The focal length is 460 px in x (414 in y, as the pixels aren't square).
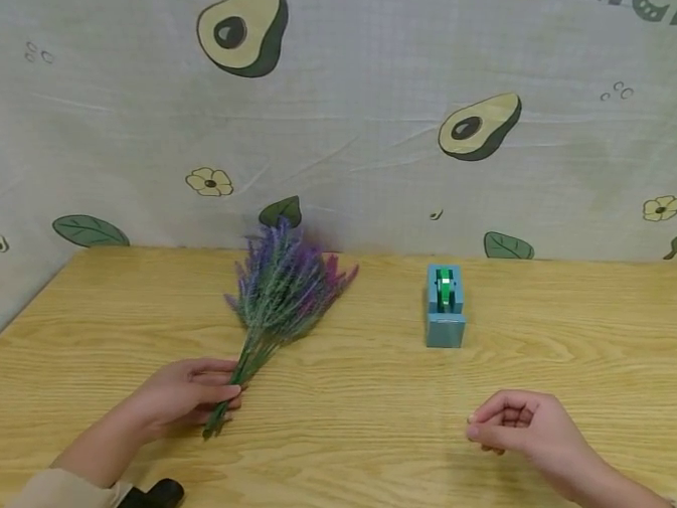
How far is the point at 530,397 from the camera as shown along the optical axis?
37.1 centimetres

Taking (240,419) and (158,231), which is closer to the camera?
(240,419)

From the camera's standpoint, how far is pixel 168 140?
61.1 cm

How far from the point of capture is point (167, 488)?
42.7cm

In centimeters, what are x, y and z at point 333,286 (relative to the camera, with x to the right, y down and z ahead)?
(-0.5, 5.1, 64.9)

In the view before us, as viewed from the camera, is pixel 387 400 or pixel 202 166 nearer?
pixel 387 400

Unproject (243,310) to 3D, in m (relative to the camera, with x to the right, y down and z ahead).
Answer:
(-0.114, 0.077, 0.595)

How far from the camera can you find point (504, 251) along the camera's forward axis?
2.270 feet

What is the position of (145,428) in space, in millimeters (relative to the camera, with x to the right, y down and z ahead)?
(-162, 167, 428)

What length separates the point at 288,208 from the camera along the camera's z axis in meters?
0.68

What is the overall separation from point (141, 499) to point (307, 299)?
0.28m

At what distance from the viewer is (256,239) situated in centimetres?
73.1

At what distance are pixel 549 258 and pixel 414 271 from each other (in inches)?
8.80

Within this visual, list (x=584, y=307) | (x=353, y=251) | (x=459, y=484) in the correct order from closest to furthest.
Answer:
1. (x=459, y=484)
2. (x=584, y=307)
3. (x=353, y=251)

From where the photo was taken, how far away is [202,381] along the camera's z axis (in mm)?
518

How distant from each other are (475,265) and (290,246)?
283 mm

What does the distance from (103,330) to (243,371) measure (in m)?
0.21

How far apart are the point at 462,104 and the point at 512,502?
0.46 metres

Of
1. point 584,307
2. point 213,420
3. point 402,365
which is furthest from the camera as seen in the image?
point 584,307

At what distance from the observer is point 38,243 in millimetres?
713

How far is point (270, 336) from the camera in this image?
0.58 m

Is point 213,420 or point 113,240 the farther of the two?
point 113,240

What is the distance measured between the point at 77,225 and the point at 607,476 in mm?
759
